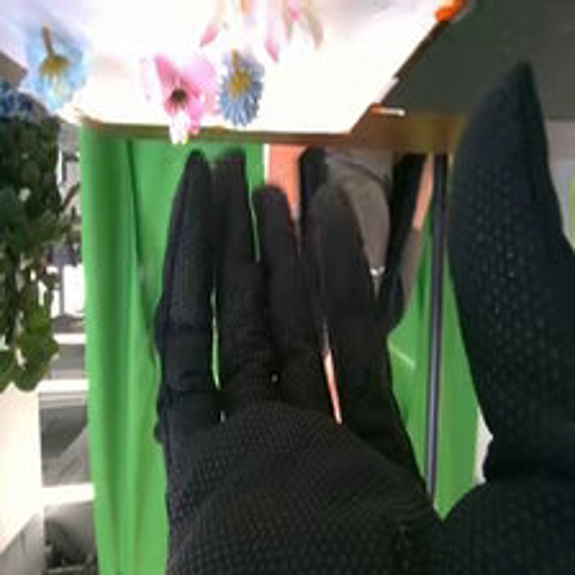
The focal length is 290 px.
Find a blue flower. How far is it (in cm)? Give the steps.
Pixel: (242, 85)
Edges: (222, 85), (259, 93)
Size in pixels = √((259 - 222)² + (93 - 85)²) = 38 px
Real size ≈ 2.9 cm
Distance from the camera = focal length · real size / size in pixels = 290 · 2.9 / 38 = 22.1 cm
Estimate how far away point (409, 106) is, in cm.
27.9
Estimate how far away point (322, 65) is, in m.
0.22
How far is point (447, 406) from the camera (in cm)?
128.7
